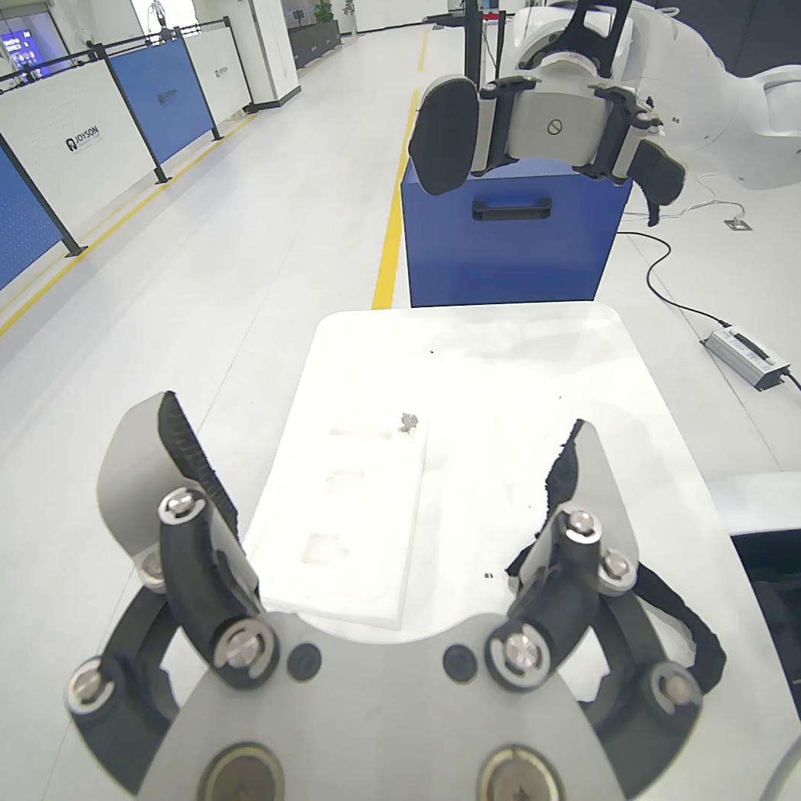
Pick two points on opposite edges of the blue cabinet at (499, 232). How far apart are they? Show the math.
Real size ~ 40.3 cm
Edges: (404, 235), (617, 229)
Size in the image = sqrt((617 - 404)**2 + (235 - 229)**2) = 213 px
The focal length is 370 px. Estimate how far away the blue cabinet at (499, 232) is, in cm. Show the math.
Distance from the camera = focal length * real size / size in the image = 370 * 40.3 / 213 = 70.0 cm
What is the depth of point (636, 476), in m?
0.47
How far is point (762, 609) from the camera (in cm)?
61.4
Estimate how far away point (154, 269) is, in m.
2.37
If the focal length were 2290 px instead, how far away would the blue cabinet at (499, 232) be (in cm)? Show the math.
Distance from the camera = focal length * real size / size in the image = 2290 * 40.3 / 213 = 433.3 cm
